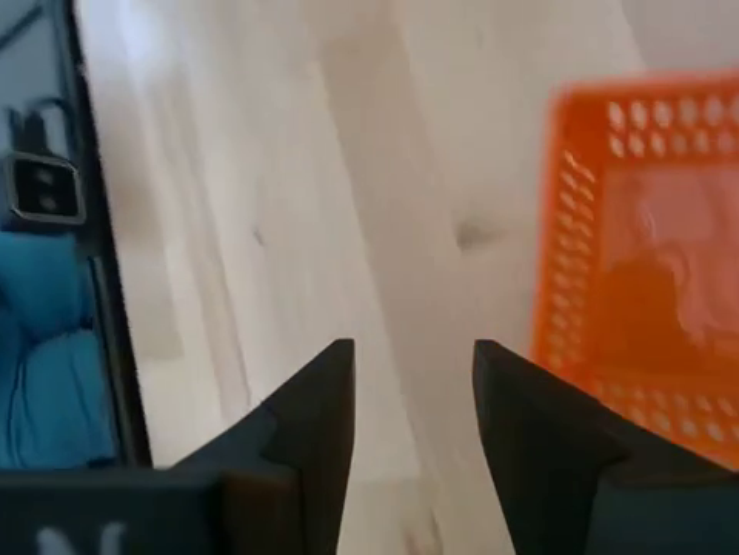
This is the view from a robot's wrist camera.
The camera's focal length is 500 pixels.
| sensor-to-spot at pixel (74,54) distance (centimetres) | 37.3 |
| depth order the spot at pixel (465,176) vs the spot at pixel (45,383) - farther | spot at pixel (45,383) |
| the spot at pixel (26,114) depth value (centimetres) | 34.1 |
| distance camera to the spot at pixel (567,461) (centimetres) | 6.9 |
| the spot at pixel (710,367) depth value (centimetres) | 18.3 |
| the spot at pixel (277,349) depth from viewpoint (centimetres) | 27.7 |
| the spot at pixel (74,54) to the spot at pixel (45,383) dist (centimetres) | 48.7 |
